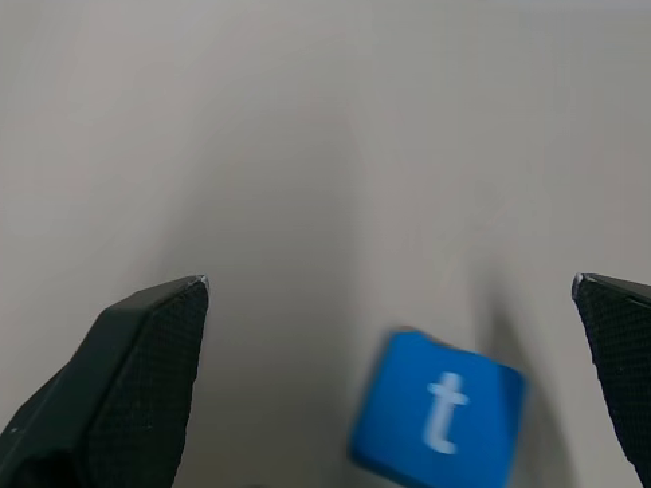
[INFO] further back: the spot at (269, 184) or the spot at (491, 10): the spot at (491, 10)
[INFO] farther of the spot at (208, 213) and the spot at (142, 331): the spot at (208, 213)
[INFO] Euclidean distance the spot at (471, 341) to the spot at (447, 314): 9 millimeters
[INFO] the spot at (175, 264) range from camera: 132 millimeters
[INFO] the spot at (471, 341) observed depth: 127 millimeters
[INFO] 3D dist the spot at (208, 213) to the spot at (175, 264): 18 millimeters
